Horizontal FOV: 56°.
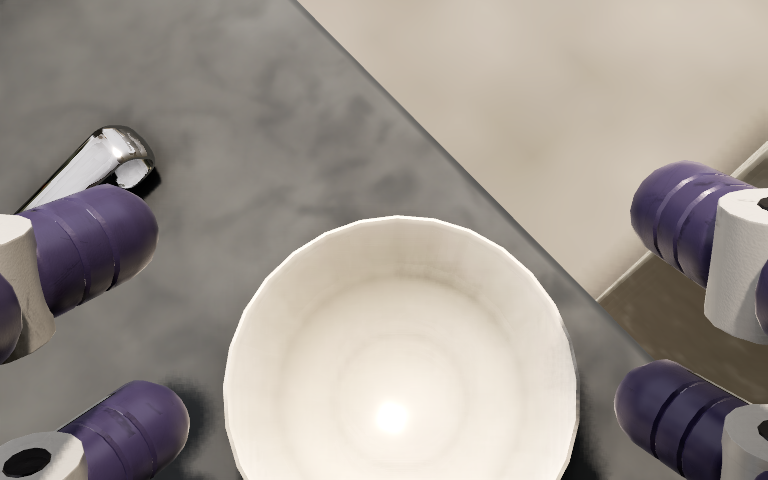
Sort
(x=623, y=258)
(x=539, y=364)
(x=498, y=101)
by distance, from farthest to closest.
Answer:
(x=498, y=101) → (x=623, y=258) → (x=539, y=364)

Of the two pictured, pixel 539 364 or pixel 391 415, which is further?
pixel 391 415

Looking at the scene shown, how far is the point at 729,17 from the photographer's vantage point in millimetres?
1175

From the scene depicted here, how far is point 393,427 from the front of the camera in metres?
0.284

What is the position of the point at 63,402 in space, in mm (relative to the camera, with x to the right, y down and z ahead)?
(-129, 65, 293)

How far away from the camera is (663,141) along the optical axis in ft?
3.645

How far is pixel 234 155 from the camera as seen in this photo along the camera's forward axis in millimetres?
324

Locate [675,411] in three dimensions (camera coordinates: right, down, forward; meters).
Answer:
(0.076, 0.045, 0.191)

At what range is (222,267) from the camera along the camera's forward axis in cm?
30.9

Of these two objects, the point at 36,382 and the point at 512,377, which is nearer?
the point at 512,377

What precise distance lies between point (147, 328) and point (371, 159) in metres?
0.119

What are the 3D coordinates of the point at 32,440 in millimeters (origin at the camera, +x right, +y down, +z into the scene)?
(-88, 50, 183)

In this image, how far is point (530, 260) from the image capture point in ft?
1.006

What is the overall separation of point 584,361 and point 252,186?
158mm

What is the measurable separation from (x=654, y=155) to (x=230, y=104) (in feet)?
2.990

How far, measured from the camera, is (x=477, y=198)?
1.035ft

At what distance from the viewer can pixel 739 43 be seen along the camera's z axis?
116.0cm

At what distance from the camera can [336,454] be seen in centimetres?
27.5

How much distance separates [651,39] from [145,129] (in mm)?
1030

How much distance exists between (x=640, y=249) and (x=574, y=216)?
0.105 meters

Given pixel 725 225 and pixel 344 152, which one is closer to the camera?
pixel 725 225

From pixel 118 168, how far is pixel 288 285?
0.375 feet

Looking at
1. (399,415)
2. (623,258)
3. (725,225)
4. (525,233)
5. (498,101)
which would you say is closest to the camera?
(725,225)
